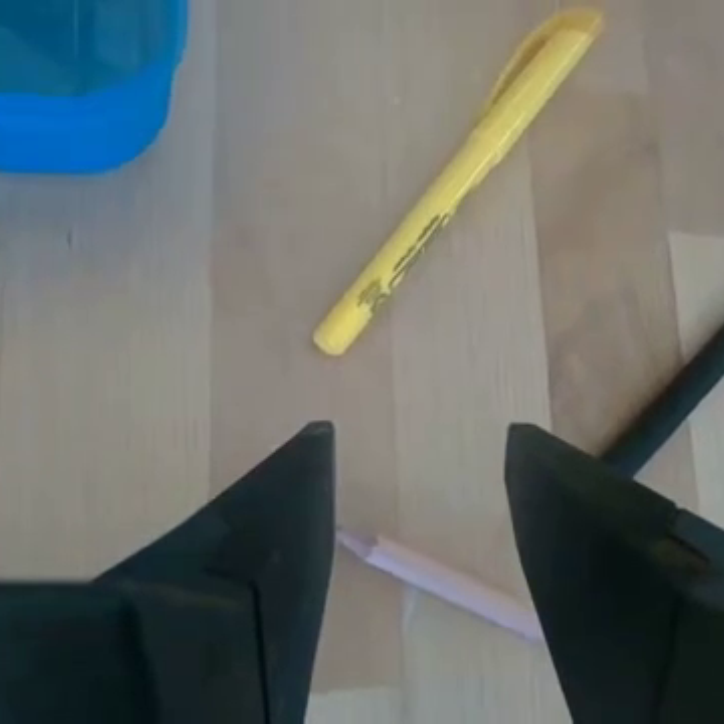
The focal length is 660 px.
to point at the yellow highlighter at pixel (554, 49) how must the gripper move in left right and up down
5cm to the right and 8cm up.

how far forward along the tool axis is the yellow highlighter at pixel (554, 49) relative to the finger tips
Around 12cm.

